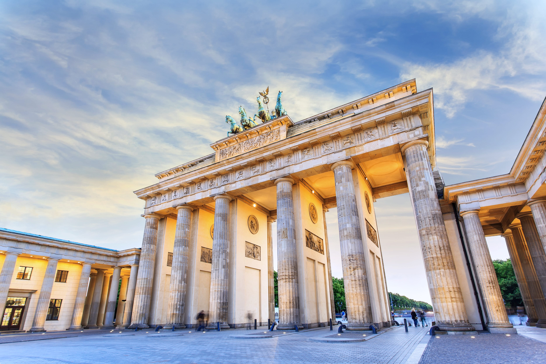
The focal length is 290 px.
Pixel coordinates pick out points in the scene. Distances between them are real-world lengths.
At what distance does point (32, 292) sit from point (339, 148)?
32590 millimetres

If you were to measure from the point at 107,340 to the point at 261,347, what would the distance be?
10.6 metres

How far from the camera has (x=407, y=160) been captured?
17.8 m

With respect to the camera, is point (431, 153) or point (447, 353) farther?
point (431, 153)

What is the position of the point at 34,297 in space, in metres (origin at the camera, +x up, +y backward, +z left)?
(-11.42, -28.45, 23.67)

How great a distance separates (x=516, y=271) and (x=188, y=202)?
26372mm

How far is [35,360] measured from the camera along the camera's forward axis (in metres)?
8.81

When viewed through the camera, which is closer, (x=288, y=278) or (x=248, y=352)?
(x=248, y=352)

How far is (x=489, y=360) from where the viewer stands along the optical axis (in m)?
7.08

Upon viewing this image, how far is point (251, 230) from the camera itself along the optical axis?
27.2m

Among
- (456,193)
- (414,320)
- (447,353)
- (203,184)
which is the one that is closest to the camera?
(447,353)

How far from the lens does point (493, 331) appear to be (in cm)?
1395

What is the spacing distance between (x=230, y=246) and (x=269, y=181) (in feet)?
21.6

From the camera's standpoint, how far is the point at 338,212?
1881 cm

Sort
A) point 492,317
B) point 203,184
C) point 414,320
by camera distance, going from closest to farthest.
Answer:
1. point 492,317
2. point 414,320
3. point 203,184

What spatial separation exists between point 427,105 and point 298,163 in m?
9.21

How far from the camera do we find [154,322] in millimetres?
25812

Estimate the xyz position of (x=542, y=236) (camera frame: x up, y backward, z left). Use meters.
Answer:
(-2.86, -15.07, -14.18)

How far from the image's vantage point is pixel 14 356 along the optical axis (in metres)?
9.75

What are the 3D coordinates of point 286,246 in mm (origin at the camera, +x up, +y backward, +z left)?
(-4495, -19859, -918)

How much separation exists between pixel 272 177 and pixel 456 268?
43.5 ft

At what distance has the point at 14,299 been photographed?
1084 inches

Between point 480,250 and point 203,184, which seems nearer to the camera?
point 480,250
